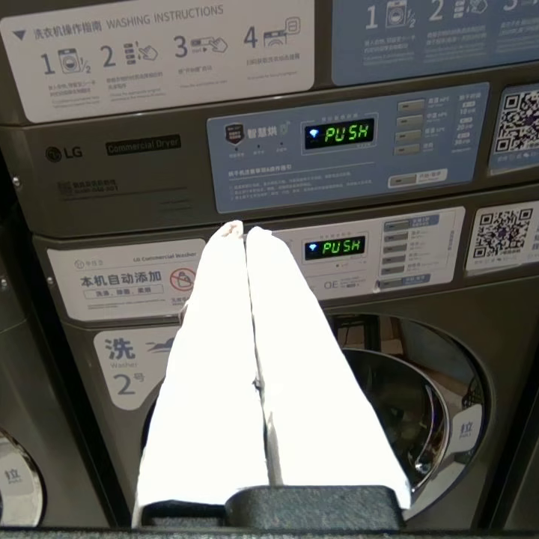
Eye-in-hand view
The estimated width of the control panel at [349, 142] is 4.0 inches.
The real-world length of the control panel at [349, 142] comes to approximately 10.9 inches.
